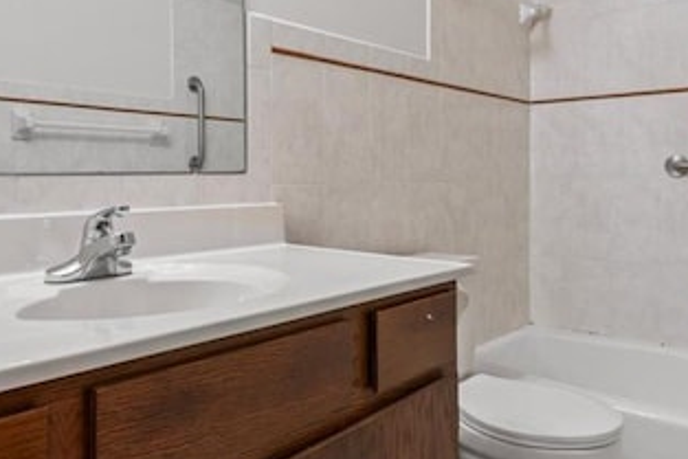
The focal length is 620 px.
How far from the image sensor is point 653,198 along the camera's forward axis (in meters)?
2.23

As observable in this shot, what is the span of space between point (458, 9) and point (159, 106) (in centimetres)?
121

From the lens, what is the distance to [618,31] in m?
2.26

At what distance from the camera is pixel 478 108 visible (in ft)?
7.17

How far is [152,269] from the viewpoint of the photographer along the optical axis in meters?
1.14

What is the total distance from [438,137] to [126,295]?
1.24m

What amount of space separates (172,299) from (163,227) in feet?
0.62

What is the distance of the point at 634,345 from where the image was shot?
2265 mm

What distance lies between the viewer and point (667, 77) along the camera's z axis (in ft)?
7.10

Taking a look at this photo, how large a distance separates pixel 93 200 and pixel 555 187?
1.86m

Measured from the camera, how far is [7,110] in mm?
1073

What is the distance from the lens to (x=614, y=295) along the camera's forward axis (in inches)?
92.9

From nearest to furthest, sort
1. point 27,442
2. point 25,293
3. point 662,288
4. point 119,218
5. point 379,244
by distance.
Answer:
point 27,442 < point 25,293 < point 119,218 < point 379,244 < point 662,288

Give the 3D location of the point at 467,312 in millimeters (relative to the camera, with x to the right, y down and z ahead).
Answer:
(374, 245, 1882)

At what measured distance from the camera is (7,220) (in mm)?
1035

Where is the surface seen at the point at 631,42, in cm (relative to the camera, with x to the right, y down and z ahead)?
(108, -70, 223)

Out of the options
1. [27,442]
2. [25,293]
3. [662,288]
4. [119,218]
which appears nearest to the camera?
[27,442]

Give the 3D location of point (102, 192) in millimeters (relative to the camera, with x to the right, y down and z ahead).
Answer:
(-458, -75, 1185)

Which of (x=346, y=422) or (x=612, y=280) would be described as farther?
(x=612, y=280)

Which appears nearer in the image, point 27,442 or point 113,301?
point 27,442

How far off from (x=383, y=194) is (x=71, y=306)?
1.00m

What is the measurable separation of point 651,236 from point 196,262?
1757mm
